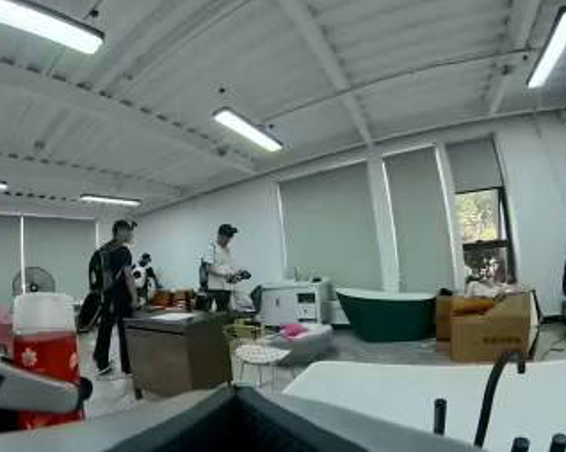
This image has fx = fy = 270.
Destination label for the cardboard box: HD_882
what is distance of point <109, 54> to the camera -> around 5 ft
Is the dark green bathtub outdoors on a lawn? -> No, it's indoors, standing on the floor of a room.
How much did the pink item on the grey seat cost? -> Can't tell from the photo.
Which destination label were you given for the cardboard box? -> It's HD_882.
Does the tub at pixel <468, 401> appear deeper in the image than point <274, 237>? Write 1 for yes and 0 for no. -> 0
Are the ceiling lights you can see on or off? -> On
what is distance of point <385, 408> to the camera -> around 3 ft
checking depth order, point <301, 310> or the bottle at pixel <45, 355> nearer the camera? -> the bottle at pixel <45, 355>
